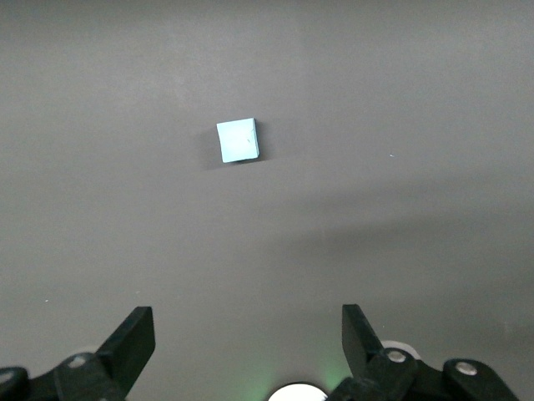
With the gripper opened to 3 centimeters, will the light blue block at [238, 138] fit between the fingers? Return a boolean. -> False
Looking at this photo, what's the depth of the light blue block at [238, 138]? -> Roughly 20.2 inches.
